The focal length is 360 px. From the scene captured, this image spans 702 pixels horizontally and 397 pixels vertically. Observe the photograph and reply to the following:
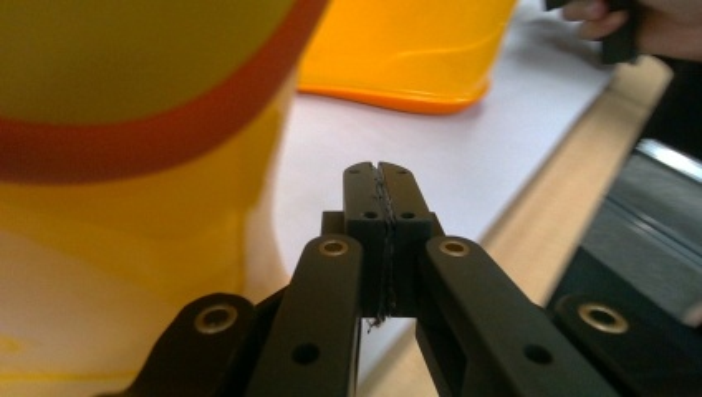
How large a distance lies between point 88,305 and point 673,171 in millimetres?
1649

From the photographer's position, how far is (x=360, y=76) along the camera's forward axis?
21.8 cm

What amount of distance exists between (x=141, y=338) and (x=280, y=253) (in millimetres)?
60

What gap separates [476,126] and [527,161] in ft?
0.121

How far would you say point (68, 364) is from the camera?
0.415 ft

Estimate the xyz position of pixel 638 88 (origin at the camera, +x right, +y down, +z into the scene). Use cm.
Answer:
(24.7, -9.4, 30.4)

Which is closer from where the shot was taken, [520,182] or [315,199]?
[315,199]

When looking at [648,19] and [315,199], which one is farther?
[648,19]

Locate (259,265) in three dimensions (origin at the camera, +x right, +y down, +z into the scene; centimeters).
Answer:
(-3.8, 2.9, 15.1)

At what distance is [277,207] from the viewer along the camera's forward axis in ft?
0.548

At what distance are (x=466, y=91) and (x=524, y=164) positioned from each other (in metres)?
0.056

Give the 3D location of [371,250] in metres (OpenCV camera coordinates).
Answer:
(0.005, 0.013, 0.086)

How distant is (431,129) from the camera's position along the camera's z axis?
8.46 inches

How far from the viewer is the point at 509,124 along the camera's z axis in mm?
229

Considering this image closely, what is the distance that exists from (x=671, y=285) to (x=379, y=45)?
1.169 m

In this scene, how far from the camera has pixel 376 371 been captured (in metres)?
0.136

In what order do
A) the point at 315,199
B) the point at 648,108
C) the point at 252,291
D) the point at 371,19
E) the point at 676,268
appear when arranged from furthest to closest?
1. the point at 676,268
2. the point at 648,108
3. the point at 371,19
4. the point at 315,199
5. the point at 252,291

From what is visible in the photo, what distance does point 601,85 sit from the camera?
27.4 cm

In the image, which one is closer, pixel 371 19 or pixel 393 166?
pixel 393 166

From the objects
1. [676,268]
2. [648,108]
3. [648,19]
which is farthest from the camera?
[676,268]

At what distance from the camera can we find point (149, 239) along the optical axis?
5.38 inches

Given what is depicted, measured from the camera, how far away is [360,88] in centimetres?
22.1
